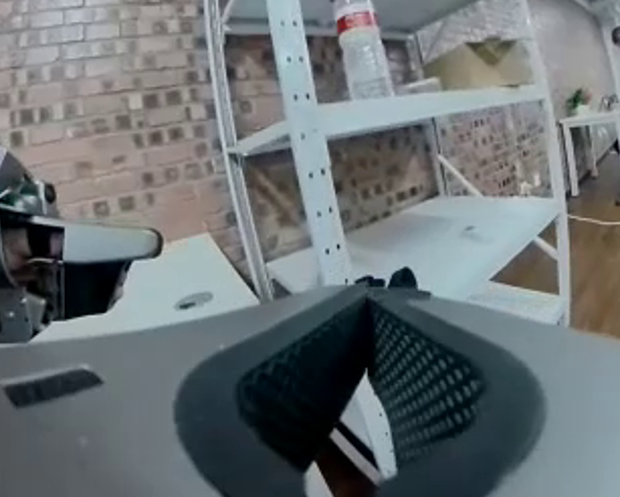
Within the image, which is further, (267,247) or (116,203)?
(267,247)

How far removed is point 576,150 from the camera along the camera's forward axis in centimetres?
221.2

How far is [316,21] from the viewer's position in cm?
92.5

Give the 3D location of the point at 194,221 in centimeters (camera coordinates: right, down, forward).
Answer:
(-36.9, -7.4, 99.2)

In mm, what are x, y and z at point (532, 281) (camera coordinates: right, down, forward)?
(1118, 246, 1388)

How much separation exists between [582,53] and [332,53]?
12.928 ft

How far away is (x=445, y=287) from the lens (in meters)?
0.63

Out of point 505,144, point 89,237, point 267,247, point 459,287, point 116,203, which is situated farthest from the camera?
point 505,144

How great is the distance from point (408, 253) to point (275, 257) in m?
0.48

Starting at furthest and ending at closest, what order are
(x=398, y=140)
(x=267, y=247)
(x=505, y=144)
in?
(x=505, y=144) → (x=398, y=140) → (x=267, y=247)

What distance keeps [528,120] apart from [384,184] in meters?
1.52

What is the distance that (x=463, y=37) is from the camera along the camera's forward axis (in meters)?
1.35

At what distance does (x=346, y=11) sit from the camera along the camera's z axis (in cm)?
51.3

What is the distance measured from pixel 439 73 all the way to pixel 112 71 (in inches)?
39.70

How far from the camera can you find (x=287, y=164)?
108.0cm

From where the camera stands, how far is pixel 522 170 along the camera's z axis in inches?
69.43

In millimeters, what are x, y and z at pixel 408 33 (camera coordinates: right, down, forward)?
(442, -976, 1117)

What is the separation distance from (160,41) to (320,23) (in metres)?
0.58

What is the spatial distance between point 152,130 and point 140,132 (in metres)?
0.04

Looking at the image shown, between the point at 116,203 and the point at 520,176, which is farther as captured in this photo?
the point at 520,176

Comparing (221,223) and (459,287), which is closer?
(459,287)

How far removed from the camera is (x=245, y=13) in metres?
0.78

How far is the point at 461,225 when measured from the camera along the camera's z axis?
0.93m
